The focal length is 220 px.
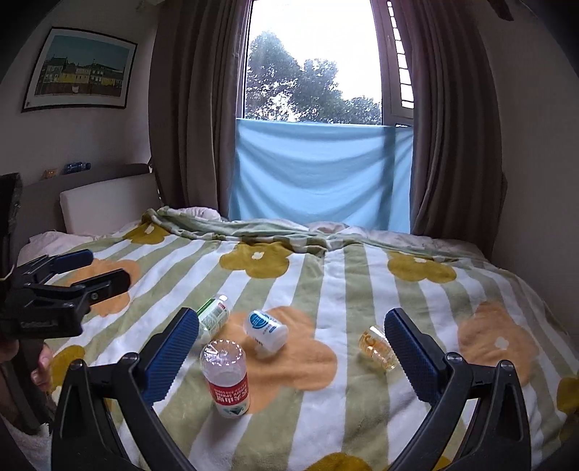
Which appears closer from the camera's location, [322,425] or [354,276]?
[322,425]

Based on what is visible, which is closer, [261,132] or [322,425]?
[322,425]

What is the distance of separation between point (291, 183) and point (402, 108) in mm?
765

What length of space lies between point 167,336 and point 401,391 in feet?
1.211

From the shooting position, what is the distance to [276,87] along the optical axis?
105.7cm

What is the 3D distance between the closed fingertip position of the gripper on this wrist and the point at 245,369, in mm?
185

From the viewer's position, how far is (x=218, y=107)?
1001 millimetres

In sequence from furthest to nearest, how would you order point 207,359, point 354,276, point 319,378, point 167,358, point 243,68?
1. point 243,68
2. point 354,276
3. point 319,378
4. point 207,359
5. point 167,358

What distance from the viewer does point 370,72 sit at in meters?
0.914

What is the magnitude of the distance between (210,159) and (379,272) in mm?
961

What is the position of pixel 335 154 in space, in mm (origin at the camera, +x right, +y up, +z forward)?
(247, 484, 1106)

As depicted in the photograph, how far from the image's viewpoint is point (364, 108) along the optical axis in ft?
3.332

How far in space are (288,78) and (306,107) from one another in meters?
0.221

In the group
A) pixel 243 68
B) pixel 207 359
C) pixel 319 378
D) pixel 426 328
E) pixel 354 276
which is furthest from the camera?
pixel 243 68

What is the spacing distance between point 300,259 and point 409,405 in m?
0.529

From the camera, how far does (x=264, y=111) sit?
1122 mm

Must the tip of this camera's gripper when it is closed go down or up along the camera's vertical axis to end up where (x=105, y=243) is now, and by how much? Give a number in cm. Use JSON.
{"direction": "up", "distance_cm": 4.1}

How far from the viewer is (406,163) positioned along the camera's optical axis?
1.016 meters

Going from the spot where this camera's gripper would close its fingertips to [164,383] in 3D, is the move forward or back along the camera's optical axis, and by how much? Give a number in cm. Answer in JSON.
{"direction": "back", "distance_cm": 6.2}

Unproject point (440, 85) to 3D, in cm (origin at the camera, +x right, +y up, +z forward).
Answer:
(69.6, 73.4, 63.6)

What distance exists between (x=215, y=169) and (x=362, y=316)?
1.029 m

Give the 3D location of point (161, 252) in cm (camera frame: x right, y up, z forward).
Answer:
(-45.6, -2.8, 69.1)

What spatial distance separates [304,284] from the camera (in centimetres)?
58.9

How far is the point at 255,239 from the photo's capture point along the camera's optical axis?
0.801 metres

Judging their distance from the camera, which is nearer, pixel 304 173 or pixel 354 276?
pixel 354 276

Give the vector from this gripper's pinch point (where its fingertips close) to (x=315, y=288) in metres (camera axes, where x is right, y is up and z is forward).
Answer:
(0.066, -0.079, 0.441)

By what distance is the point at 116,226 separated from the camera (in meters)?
0.833
